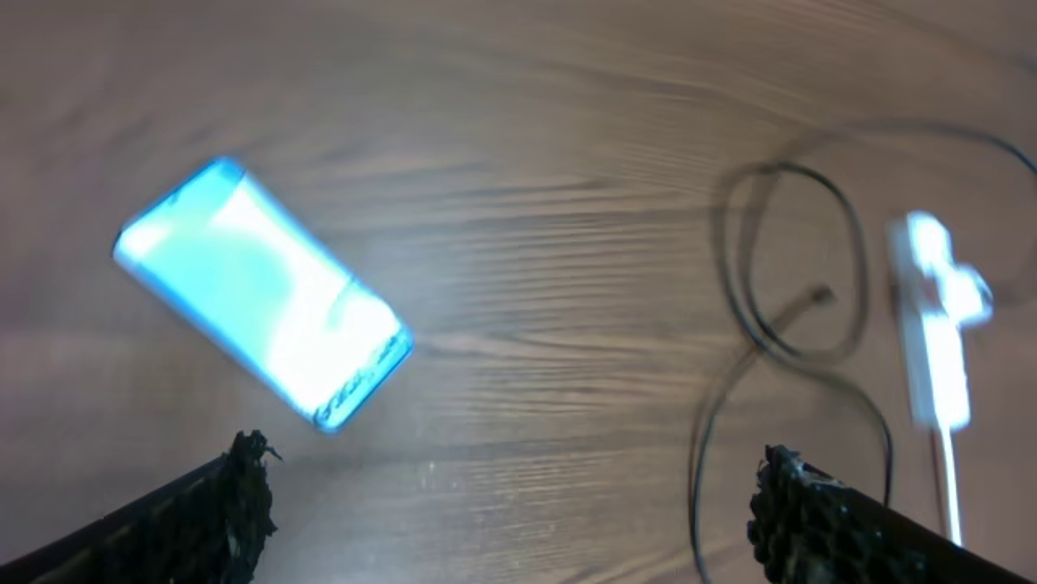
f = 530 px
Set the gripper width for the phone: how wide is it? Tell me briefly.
About 0.079 meters, judging by the image.
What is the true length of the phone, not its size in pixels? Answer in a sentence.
It comes to about 0.156 meters.
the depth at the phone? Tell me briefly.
Around 0.294 meters.
